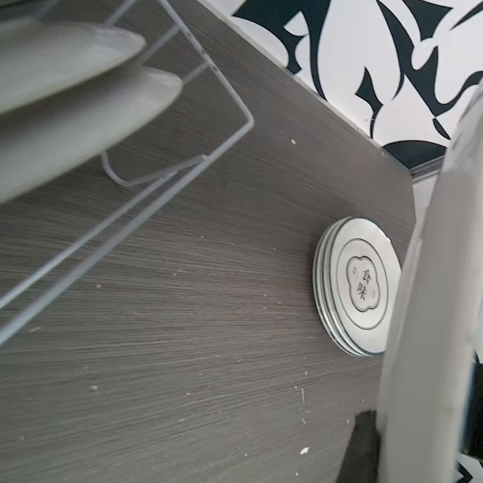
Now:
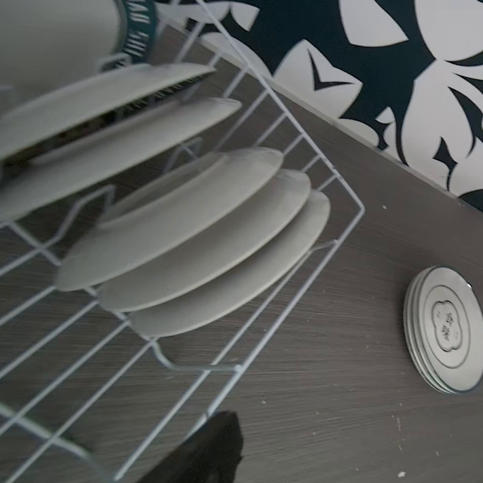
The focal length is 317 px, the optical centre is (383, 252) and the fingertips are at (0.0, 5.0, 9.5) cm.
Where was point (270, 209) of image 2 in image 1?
[38, 52]
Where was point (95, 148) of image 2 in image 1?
out of view
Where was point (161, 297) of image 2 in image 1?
out of view
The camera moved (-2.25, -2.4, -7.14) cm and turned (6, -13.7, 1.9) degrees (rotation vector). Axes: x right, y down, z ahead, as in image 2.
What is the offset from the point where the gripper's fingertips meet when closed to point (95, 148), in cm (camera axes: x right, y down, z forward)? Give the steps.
Match in image 1: out of view, so can't triangulate
Estimated depth ≈ 17.9 cm
Right of the camera ≈ -16.4 cm
Down from the camera ≈ -5.5 cm
From the fingertips = (right, down, depth) - fingertips = (-16.4, -5.5, 17.9) - (0.0, 5.0, 9.5) = (-16.4, -10.5, 8.4) cm
Is that point where the fingertips would close? no
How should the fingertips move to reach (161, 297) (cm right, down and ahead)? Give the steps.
Match in image 1: out of view, so can't triangulate
Estimated depth ≈ 18.4 cm
Right of the camera ≈ -13.0 cm
Down from the camera ≈ 2.5 cm
From the fingertips = (right, down, depth) - fingertips = (-13.0, 2.5, 18.4) - (0.0, 5.0, 9.5) = (-13.0, -2.5, 8.9) cm
Is that point where the fingertips would close? no
